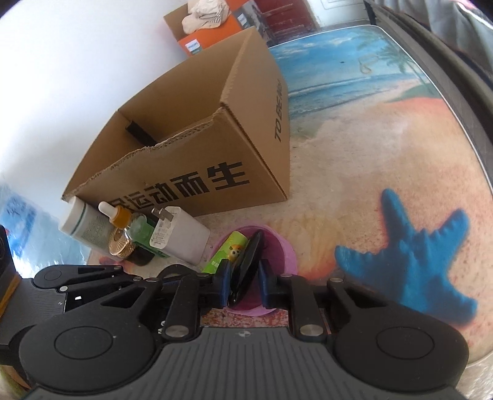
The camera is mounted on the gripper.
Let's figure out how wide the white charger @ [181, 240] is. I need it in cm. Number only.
5.2
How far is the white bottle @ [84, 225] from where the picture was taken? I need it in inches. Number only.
9.3
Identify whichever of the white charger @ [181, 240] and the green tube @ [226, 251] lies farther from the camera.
white charger
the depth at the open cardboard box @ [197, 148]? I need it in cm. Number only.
15.3
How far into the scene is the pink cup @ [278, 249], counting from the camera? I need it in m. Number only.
0.150
